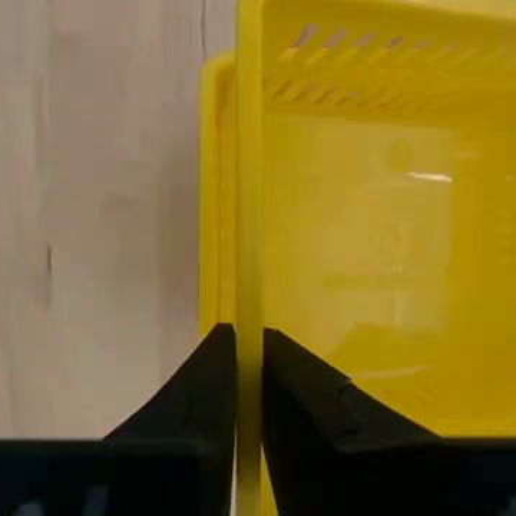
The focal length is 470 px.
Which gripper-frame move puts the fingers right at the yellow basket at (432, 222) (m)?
0.08m right, 0.00m up and 0.09m forward in the hand's frame.

